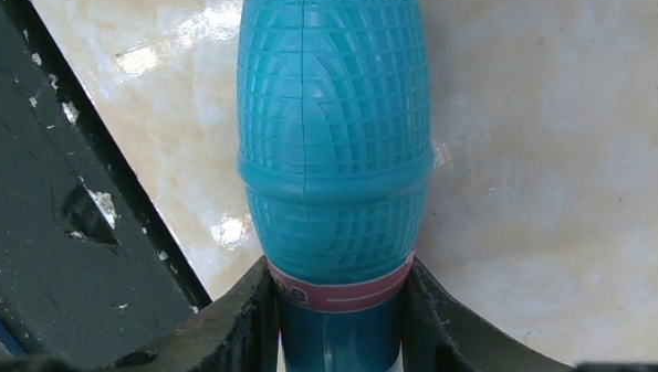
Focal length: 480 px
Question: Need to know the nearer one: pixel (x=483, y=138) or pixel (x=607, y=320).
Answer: Pixel (x=483, y=138)

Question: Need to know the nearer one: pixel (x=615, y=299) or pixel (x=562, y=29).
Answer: Pixel (x=562, y=29)

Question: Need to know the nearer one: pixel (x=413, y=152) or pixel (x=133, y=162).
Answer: Pixel (x=413, y=152)

